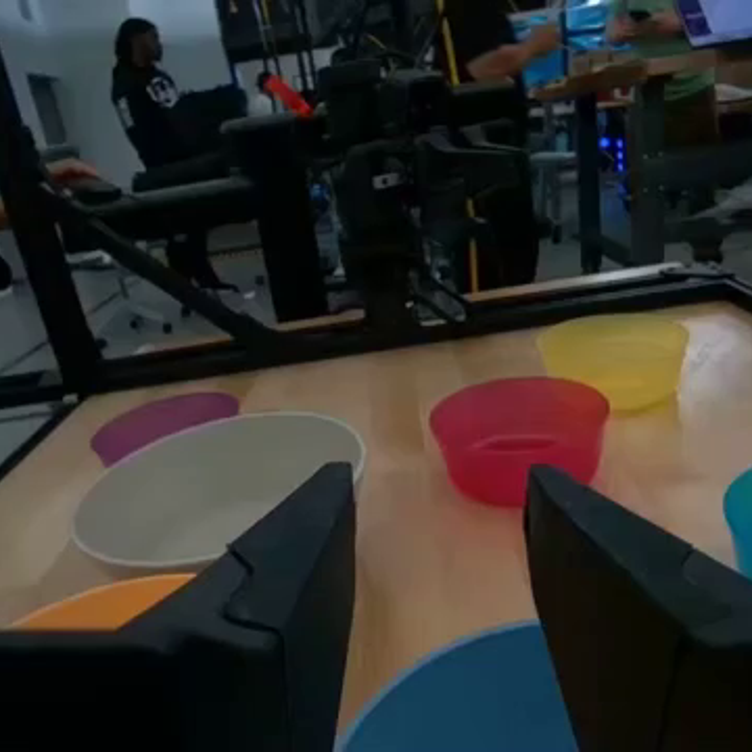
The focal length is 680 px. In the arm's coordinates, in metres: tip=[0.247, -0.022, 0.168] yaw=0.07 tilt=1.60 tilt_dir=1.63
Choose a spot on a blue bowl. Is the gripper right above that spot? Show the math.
Blue bowl: at (468, 690)
Spot straight below the gripper: below the image
Error right in the image ≈ 0.005 m
Error up in the image ≈ 0.091 m
Image right, in the arm's axes = (cos(yaw), sin(yaw)) = (cos(0.07), sin(0.07)) = (0.998, 0.070)
Image up, in the arm's axes = (-sin(yaw), cos(yaw)) = (-0.070, 0.998)
Move = error right × image right + error up × image up = 0.005 × (0.998, 0.070) + 0.091 × (-0.070, 0.998) = (-0.001, 0.091) m
Target = tip + move = (0.247, -0.022) + (-0.001, 0.091) = (0.246, 0.069) m
Length of the move = √((-0.001)² + 0.091²) = 0.091 m
Lined up (within 0.02 m)? 0.091 ≥ 0.02, so no
